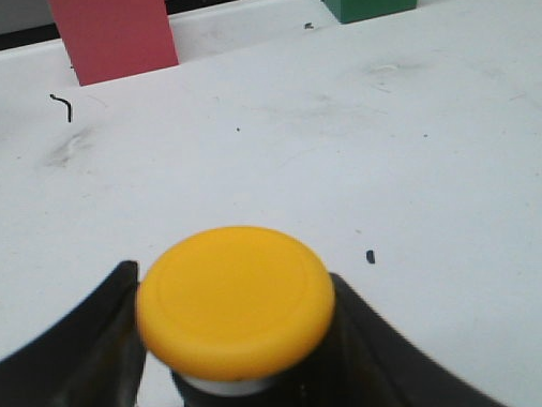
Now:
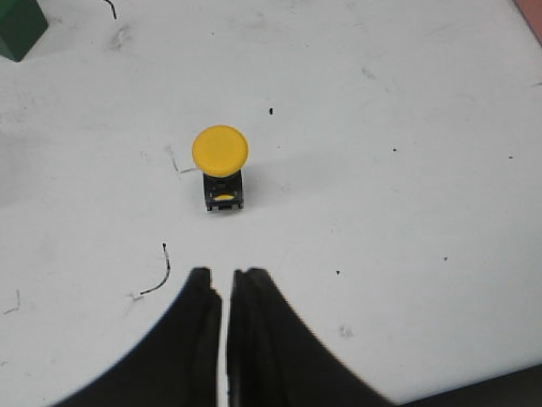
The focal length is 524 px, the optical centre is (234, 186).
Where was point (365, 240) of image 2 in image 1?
out of view
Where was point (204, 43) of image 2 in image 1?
[220, 144]
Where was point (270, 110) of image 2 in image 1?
[368, 255]
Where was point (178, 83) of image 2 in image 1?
[165, 211]
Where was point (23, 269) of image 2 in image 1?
out of view
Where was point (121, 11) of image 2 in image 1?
[82, 112]
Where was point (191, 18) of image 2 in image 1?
[199, 112]
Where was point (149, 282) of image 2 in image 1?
out of view
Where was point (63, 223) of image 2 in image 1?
out of view
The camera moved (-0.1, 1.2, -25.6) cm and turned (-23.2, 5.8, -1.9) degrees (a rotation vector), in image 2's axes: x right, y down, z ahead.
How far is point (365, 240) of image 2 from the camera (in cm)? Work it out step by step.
Match in image 1: out of view, so can't triangulate
Estimated depth ≈ 39.7 cm
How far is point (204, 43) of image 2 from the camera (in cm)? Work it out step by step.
Match in image 1: (220, 144)
Lens distortion: small
Without the rotation = (220, 144) rotated by (23.2, -5.8, 1.9) degrees = (166, -93)
Disparity in y = -93 − 43 = -136 px
Pixels from centre = -93 − 186 = -279 px
Depth = (focal length × move down − pixels from centre × move ahead) ÷ disparity = (524 × 1.2 − (-279) × (-25.6)) ÷ (-136) = (628.8 − 7142.4) ÷ (-136) = -6513.6 ÷ (-136) = 47.9 cm
